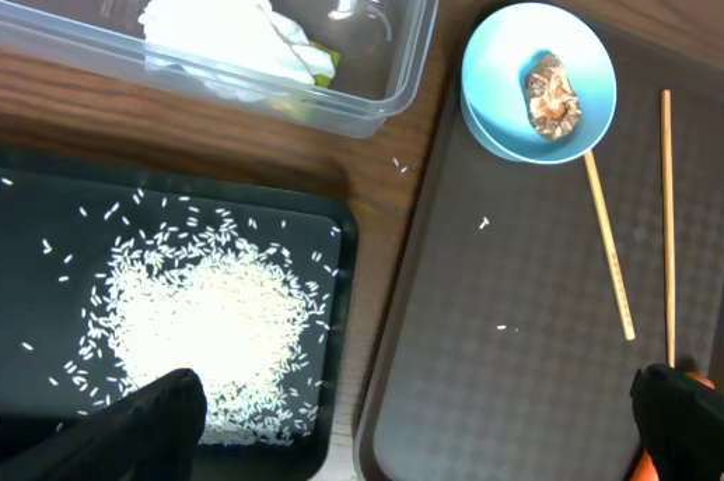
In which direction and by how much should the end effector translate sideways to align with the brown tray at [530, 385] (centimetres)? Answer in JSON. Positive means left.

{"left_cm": -8.7}

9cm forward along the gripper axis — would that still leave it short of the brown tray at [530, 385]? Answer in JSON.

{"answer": true}

